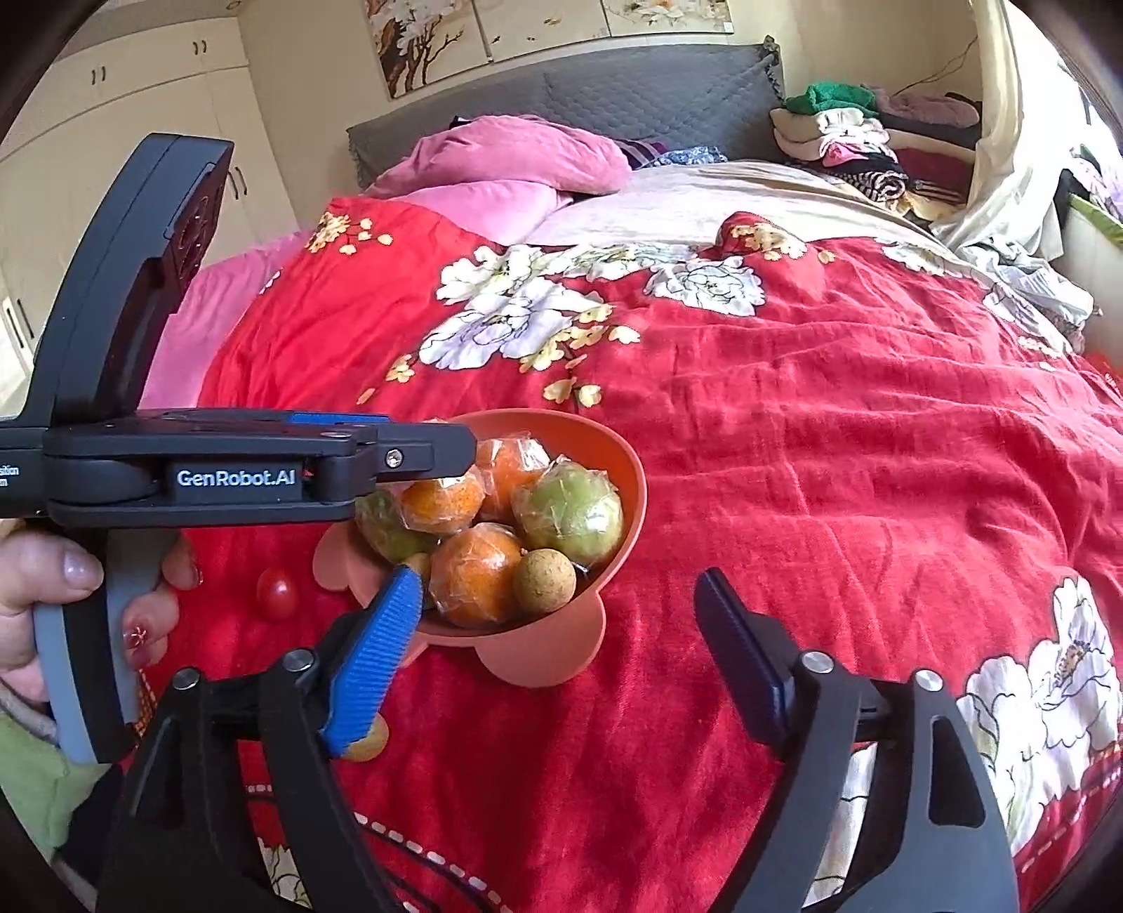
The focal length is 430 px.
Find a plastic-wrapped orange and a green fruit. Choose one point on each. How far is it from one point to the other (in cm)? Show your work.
Plastic-wrapped orange: pixel (434, 505), depth ≈ 16.3 cm
Green fruit: pixel (570, 511), depth ≈ 15.6 cm
Offset in the image plane ≈ 5.3 cm
Depth offset = 16.3 - 15.6 = 0.7 cm
Total distance = √(offset in the image plane² + depth offset²) = √(5.3² + 0.7²) = 5.3 cm
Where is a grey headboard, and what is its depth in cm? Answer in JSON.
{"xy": [731, 115], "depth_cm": 127.2}
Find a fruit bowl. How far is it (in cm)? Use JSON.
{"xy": [544, 651], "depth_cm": 13.4}
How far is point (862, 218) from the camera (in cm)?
52.2
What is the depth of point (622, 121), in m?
1.412
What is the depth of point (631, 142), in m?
1.335
